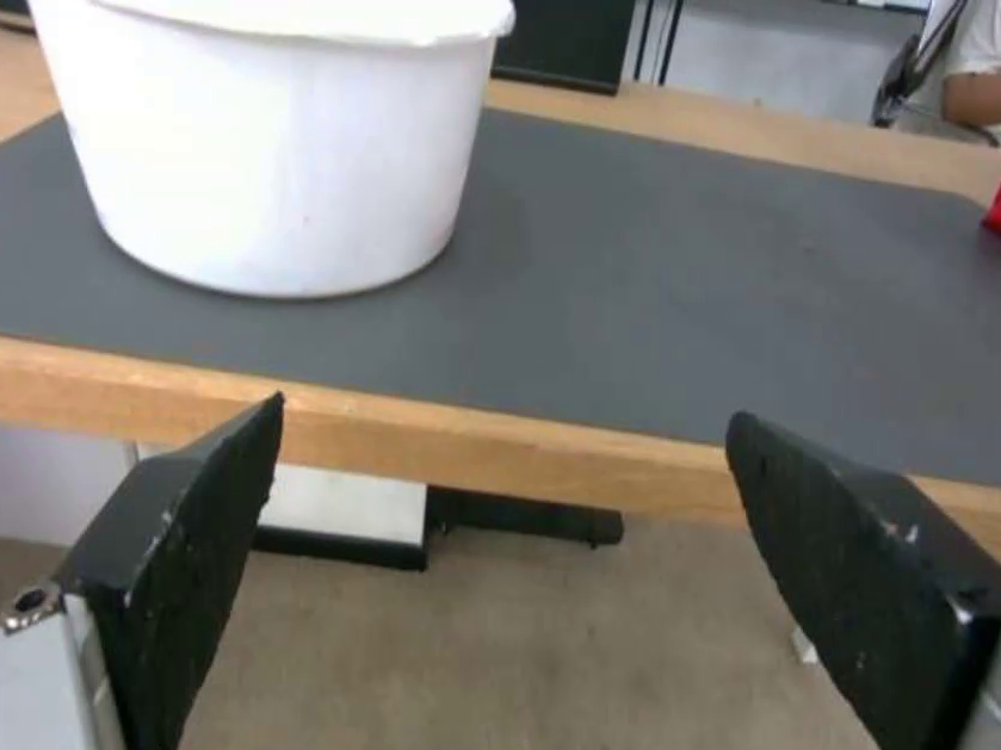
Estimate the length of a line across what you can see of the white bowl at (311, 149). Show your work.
Physical size ≈ 18.3 cm
Endpoints: (73, 149), (473, 149)
Size in pixels = 473 - 73 = 400 px
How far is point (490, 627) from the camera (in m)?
1.16
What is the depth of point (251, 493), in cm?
11.4
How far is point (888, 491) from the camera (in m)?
0.09
